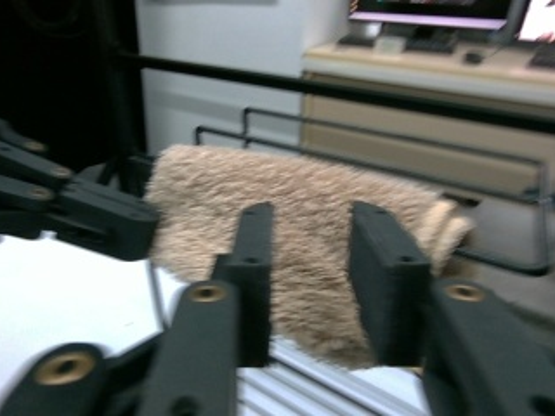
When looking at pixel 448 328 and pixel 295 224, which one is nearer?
pixel 448 328

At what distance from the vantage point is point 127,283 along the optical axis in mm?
492

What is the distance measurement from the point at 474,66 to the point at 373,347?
1341 millimetres

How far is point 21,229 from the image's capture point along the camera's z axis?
0.462 feet

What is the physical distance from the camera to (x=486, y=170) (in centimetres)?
124.6

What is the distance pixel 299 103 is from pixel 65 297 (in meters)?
1.18

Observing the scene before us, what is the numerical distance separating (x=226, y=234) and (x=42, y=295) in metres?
0.42

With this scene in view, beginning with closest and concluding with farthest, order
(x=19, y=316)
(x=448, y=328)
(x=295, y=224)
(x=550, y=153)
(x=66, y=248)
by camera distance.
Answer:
(x=448, y=328), (x=295, y=224), (x=19, y=316), (x=66, y=248), (x=550, y=153)

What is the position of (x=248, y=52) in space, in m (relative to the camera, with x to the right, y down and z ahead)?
(-0.111, -0.602, 1.457)

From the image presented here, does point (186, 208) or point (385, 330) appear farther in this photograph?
point (186, 208)

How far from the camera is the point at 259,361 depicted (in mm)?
78

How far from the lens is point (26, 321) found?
1.420ft

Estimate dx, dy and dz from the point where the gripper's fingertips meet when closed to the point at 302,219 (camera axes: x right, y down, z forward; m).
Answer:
(0.001, -0.002, 0.034)

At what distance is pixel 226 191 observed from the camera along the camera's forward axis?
6.31 inches

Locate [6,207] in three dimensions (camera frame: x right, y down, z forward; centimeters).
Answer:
(-9.9, 0.0, 13.7)

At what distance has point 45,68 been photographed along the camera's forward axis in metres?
1.44

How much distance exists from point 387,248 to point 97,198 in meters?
0.12

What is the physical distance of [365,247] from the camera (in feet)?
0.28

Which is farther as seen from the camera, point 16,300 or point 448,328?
point 16,300

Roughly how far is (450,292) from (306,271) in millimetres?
76

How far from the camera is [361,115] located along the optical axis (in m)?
1.39

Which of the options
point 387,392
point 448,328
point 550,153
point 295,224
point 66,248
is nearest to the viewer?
point 448,328

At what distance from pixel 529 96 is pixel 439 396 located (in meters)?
1.26

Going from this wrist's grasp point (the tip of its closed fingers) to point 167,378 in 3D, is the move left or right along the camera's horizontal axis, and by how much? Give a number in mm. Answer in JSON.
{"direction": "left", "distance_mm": 23}

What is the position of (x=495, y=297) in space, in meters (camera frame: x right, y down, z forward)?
(0.039, 0.016, 0.066)

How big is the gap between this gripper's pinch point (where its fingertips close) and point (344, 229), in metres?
0.03

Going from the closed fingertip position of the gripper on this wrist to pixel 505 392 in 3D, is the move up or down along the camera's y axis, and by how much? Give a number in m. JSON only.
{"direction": "down", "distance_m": 0.017}
